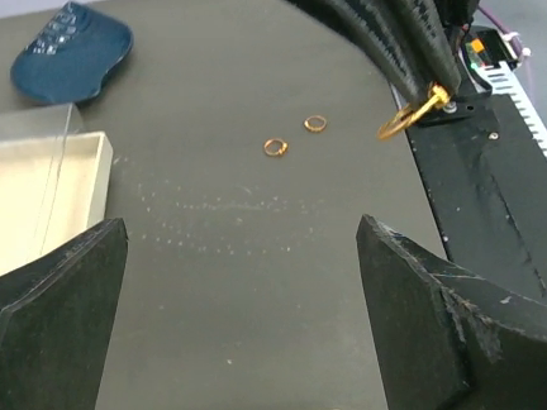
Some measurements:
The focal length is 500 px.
[INFO] 3D distance between pixel (295, 218) and pixel (48, 281): 38.5 centimetres.
[INFO] 3D distance between pixel (69, 57) and pixel (58, 149): 25.7 centimetres.
[INFO] 3D distance between pixel (228, 333) and pixel (167, 211): 14.1 centimetres.
[INFO] pixel (295, 218) depth: 47.4 centimetres.
[INFO] camera range to pixel (228, 333): 41.8 centimetres.
[INFO] viewer distance to pixel (48, 281): 9.5 centimetres.
[INFO] depth of pixel (58, 149): 42.0 centimetres.
